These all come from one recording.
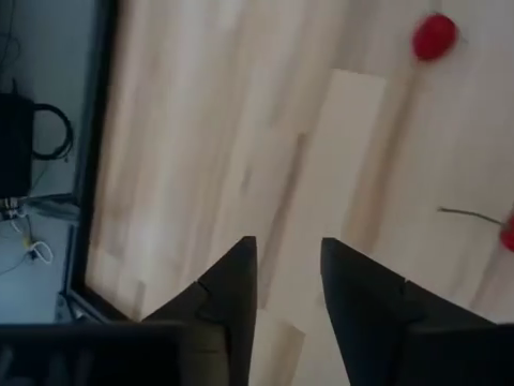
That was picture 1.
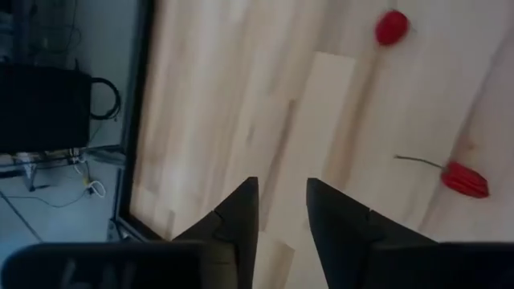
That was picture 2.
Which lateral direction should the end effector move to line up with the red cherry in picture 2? right
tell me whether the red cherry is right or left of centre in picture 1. right
